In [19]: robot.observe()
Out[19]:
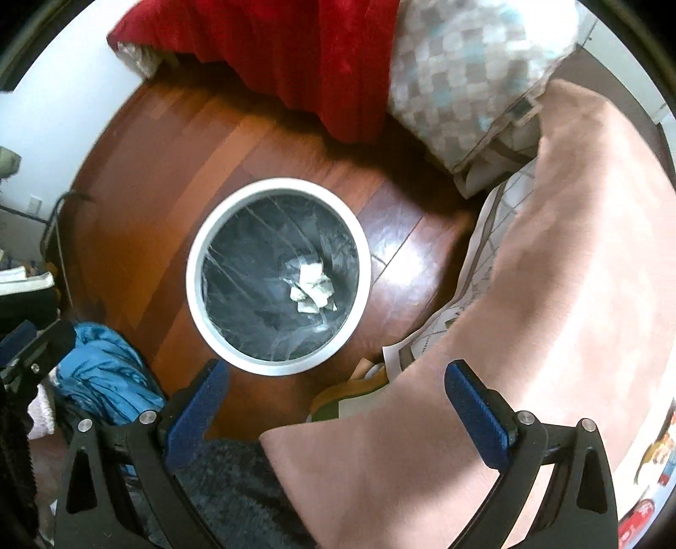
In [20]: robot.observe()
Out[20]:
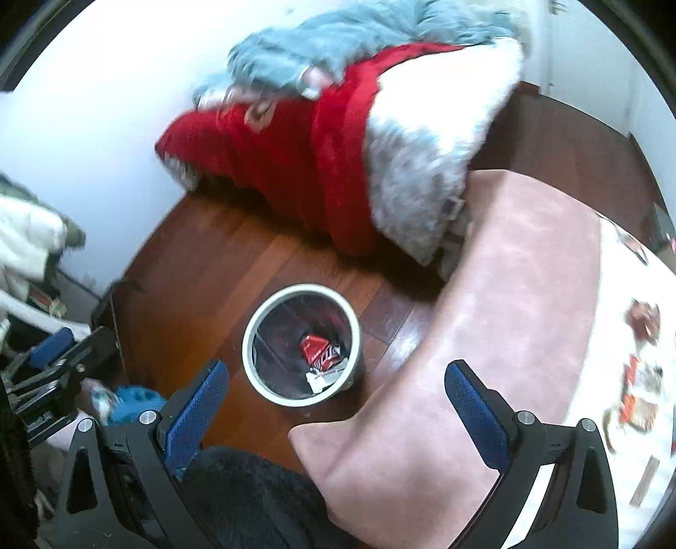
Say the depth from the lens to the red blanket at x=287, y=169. 25.2 in
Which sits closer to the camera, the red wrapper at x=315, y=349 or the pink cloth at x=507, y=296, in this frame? the pink cloth
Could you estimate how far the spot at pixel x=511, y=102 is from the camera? 44.5 in
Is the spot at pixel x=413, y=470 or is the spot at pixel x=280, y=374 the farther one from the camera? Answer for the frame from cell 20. the spot at pixel x=280, y=374
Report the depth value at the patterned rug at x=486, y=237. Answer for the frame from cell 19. 12.6 in
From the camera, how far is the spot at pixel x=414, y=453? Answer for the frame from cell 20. 8.1 in
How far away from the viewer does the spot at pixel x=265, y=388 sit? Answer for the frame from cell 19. 21.8 in
